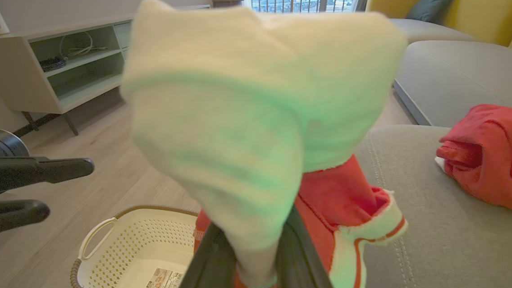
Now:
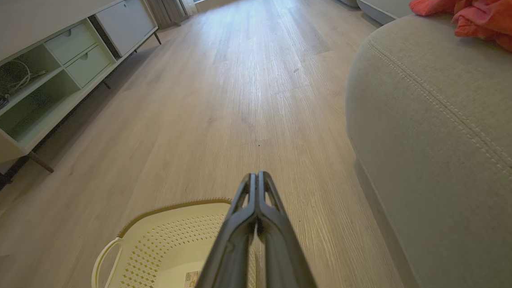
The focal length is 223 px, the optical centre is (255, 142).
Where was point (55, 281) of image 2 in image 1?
[45, 232]
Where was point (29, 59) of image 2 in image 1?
[96, 34]
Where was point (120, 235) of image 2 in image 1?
[117, 217]
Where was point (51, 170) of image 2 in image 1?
[76, 133]
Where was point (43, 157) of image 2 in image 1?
[73, 119]
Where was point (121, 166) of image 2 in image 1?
[136, 153]
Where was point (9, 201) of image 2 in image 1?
[31, 146]
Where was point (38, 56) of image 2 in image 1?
[105, 34]
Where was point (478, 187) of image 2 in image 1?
[386, 285]
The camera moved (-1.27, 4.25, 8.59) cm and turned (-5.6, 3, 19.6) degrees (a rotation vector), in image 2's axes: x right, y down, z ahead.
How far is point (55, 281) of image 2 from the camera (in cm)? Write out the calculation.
Match in image 1: (45, 232)
Lens distortion: too large to triangulate
Estimated depth ~ 63.9 cm
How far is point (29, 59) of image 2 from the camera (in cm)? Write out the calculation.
Match in image 1: (96, 34)
Lens distortion: too large to triangulate
Estimated depth ~ 118.9 cm
